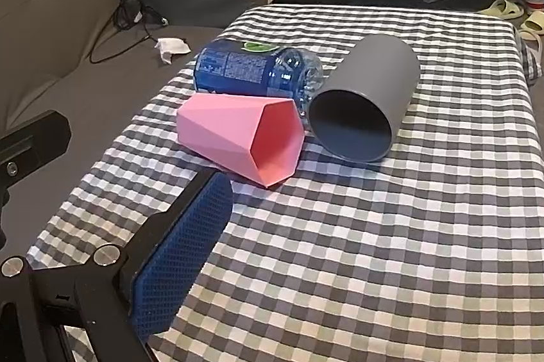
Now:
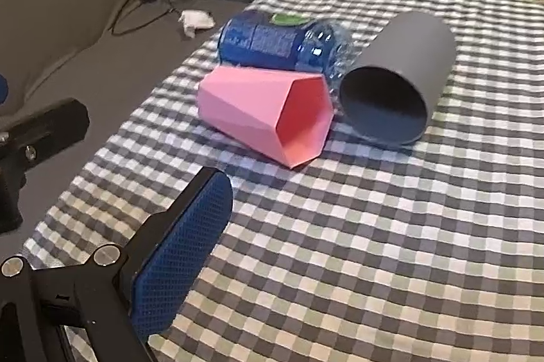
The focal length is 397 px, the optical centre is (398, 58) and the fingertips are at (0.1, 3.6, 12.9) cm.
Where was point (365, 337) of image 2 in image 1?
[342, 341]
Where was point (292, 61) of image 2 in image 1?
[264, 86]
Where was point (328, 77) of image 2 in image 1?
[298, 100]
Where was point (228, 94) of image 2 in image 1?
[204, 119]
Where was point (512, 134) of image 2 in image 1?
[475, 148]
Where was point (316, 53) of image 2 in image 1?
[286, 78]
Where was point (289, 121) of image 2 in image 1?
[263, 143]
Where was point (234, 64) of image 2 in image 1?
[209, 91]
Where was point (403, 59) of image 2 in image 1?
[368, 81]
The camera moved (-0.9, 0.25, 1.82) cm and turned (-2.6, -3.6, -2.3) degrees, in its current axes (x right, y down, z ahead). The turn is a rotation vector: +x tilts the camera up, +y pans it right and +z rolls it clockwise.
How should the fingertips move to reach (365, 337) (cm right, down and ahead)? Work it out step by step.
Match in image 1: (342, 341)
Lens distortion: too large to triangulate
Depth by eye ≈ 16.9 cm
Right of the camera ≈ -1.7 cm
Down from the camera ≈ 14.7 cm
Offset = (right, down, depth) − fingertips = (-1.7, 14.7, 16.9) − (0.1, 3.6, 12.9) = (-1.8, 11.1, 4.0) cm
Would the fingertips close on that exact spot? no
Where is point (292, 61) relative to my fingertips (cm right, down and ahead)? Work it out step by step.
Match in image 1: (264, 86)
Lens distortion: small
Corrected for the turn = (264, 86) rotated by (2.6, 3.6, 2.3) degrees = (291, 63)
Parallax in y = 63 − 61 = 2 px, too small to triangulate
Depth by eye ≈ 29.8 cm
Right of the camera ≈ -8.2 cm
Down from the camera ≈ 0.2 cm
Offset = (right, down, depth) − fingertips = (-8.2, 0.2, 29.8) − (0.1, 3.6, 12.9) = (-8.3, -3.4, 16.9) cm
Would the fingertips close on that exact spot? no
